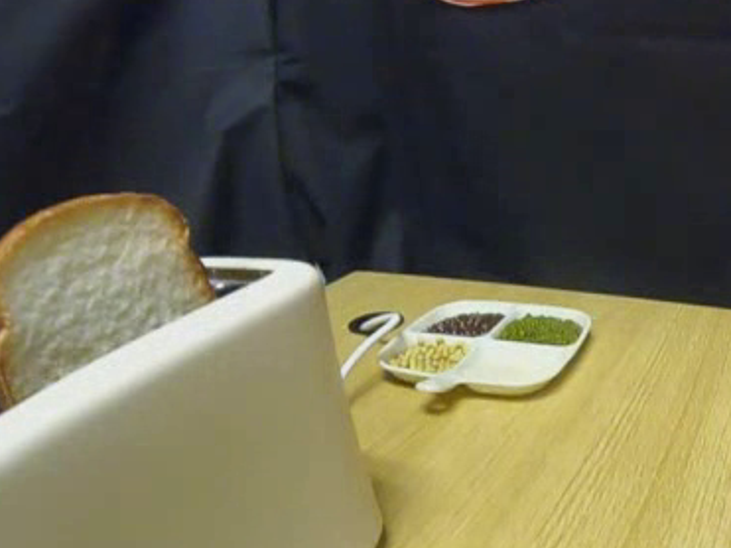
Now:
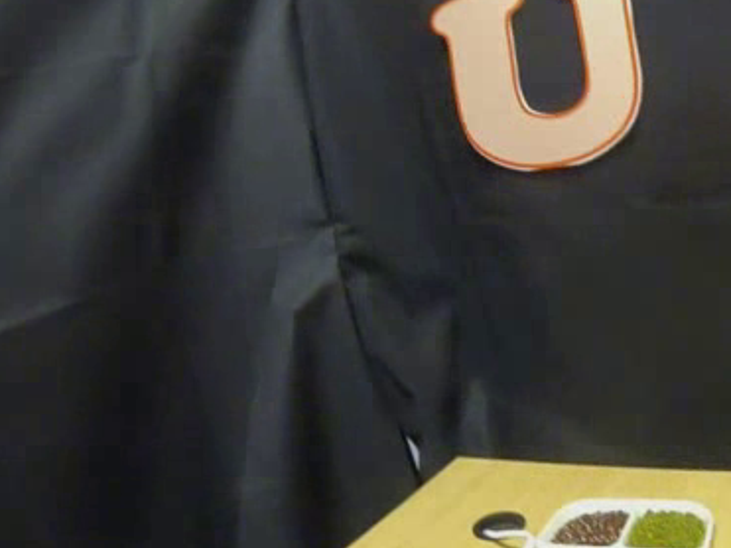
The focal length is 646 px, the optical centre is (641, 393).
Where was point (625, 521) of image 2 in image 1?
[500, 320]
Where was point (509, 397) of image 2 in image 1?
[421, 227]
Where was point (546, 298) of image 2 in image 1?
[468, 132]
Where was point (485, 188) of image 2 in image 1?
[428, 24]
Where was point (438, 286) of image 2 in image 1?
[366, 121]
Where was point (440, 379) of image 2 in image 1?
[357, 207]
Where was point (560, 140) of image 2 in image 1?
out of view
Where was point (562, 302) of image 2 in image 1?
[483, 136]
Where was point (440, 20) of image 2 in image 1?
out of view
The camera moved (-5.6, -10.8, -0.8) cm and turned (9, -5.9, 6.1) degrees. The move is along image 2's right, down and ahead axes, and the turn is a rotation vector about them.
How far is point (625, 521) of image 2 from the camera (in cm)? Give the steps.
Same point in image 1: (500, 320)
Lens distortion: too large to triangulate
Depth ≈ 59.2 cm
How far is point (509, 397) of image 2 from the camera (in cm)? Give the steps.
Same point in image 1: (421, 227)
Lens distortion: too large to triangulate
Depth ≈ 100.5 cm
